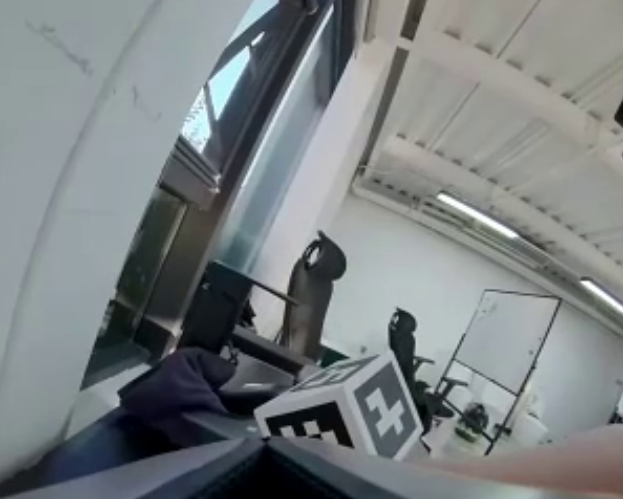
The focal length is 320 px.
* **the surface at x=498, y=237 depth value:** 4.48 meters
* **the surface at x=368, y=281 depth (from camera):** 4.53 meters
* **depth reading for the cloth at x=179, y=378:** 0.27 meters
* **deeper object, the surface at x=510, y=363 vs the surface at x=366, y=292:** the surface at x=366, y=292
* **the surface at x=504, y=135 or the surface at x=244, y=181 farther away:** the surface at x=504, y=135
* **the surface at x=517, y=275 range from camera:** 4.53 meters
